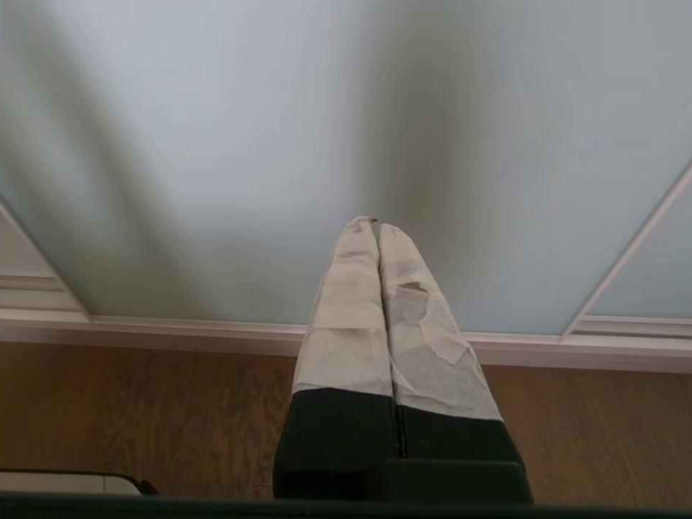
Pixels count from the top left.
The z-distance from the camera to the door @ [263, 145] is 20.2 inches.
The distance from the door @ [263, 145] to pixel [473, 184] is 9.7 inches.
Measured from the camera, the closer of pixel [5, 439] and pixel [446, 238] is pixel [446, 238].
